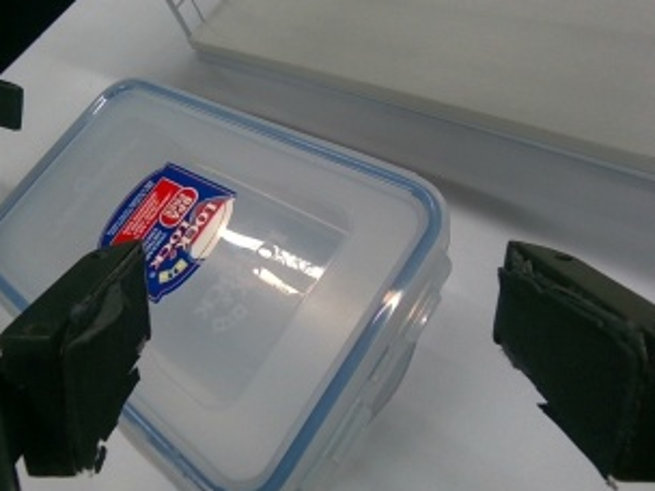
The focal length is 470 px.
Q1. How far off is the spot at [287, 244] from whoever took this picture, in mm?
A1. 162 mm from the camera.

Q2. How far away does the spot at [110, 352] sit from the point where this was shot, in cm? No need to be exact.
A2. It's roughly 7 cm from the lens.

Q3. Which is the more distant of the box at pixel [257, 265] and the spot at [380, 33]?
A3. The spot at [380, 33] sits farther back.

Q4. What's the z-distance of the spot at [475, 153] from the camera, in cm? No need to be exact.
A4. I'd estimate 24 cm.

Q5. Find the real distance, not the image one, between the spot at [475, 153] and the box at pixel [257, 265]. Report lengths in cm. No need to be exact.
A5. I'd say 14 cm.

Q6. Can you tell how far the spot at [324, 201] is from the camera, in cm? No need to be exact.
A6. Its depth is about 17 cm.

